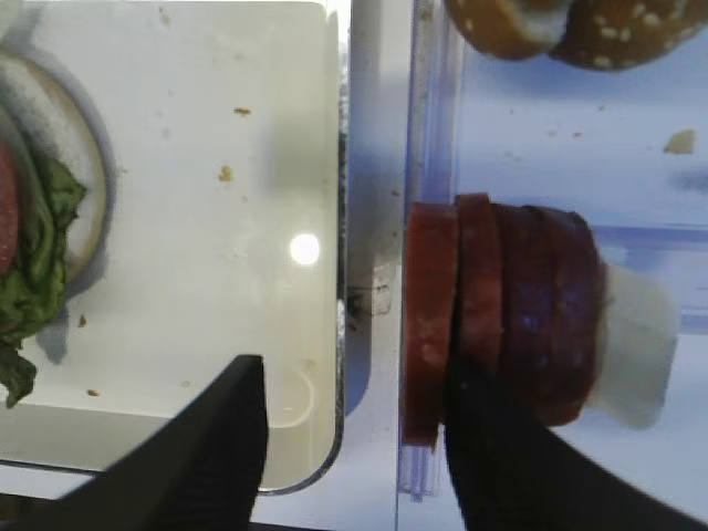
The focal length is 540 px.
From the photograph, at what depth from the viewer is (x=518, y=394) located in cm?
13.2

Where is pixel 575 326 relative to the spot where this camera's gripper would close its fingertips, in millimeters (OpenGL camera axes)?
(52, 7, -5)

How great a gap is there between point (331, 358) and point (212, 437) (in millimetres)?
116

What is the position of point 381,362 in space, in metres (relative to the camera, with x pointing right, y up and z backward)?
(0.009, -0.042, -0.200)

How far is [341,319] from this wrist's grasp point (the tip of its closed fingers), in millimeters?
48

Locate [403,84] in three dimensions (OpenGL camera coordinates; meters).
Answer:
(0.015, 0.052, -0.171)

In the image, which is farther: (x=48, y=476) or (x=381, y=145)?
(x=48, y=476)

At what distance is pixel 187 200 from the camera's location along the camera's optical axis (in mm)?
189

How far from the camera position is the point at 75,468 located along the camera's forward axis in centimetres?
19.8

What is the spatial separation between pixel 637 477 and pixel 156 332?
186 millimetres

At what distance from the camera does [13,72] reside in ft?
0.558

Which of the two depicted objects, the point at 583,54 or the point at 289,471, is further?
the point at 289,471

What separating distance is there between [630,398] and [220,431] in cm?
9.9

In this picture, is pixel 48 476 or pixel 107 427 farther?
pixel 48 476

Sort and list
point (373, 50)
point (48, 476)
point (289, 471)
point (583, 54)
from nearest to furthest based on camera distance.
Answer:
point (583, 54)
point (373, 50)
point (289, 471)
point (48, 476)

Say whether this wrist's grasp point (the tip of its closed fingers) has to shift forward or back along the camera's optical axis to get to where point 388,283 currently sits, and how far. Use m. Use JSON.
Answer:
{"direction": "forward", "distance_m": 0.068}

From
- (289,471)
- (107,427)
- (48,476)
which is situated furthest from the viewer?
(48,476)

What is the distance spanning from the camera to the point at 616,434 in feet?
0.642

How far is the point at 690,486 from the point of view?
0.197m

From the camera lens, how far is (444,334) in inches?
4.71

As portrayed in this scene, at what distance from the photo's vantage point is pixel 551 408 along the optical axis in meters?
0.136

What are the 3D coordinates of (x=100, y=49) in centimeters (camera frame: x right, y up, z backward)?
(-8.4, 6.5, -17.8)

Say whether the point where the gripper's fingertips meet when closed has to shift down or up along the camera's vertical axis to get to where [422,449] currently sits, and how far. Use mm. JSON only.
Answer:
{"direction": "down", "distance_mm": 52}

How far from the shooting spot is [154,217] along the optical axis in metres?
0.192

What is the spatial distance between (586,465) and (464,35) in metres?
0.092

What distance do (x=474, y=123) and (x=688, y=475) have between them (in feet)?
0.489

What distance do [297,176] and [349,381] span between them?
0.079 metres
